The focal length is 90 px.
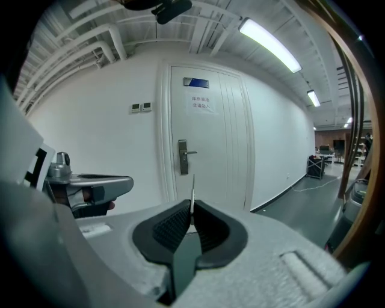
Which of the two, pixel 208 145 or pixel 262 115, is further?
pixel 262 115

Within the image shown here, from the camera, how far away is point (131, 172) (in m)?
0.731

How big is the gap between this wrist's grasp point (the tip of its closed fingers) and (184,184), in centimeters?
78.7

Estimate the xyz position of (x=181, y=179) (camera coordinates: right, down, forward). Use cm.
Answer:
(-10.2, 24.3, 84.2)

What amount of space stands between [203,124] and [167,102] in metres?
0.402

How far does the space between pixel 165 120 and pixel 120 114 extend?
445 millimetres

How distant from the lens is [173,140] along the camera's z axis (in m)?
0.810

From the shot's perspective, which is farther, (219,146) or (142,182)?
(219,146)

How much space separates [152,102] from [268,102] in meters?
1.631

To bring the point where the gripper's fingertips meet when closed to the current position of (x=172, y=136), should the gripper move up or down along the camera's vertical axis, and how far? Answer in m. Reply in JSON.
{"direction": "up", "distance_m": 0.209}

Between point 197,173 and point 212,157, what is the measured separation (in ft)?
0.735

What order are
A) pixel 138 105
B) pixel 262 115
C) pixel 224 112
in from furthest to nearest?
1. pixel 262 115
2. pixel 224 112
3. pixel 138 105

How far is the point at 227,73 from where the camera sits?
89.7cm

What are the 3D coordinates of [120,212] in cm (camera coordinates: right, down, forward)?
(-75.9, 62.4, 70.5)

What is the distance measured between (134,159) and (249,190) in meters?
1.357

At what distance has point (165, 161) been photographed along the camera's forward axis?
79.1 cm

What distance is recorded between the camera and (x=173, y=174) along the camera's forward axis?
82.0 cm

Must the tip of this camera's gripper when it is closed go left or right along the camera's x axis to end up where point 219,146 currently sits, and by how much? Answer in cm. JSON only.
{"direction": "right", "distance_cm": 27.7}

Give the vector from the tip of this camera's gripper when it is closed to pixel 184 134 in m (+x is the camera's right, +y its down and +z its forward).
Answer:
(-0.071, -0.223, 0.721)

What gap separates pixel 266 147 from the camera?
3.528ft

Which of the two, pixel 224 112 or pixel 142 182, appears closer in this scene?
pixel 142 182

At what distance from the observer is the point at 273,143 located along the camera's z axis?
1116 mm

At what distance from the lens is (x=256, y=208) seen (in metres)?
1.074

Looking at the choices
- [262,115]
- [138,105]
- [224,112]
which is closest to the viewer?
[138,105]

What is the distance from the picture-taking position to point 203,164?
34.54 inches

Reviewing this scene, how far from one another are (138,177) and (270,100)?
2109 millimetres

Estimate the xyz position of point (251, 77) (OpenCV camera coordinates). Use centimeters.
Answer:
(88.1, -114.2, 99.4)
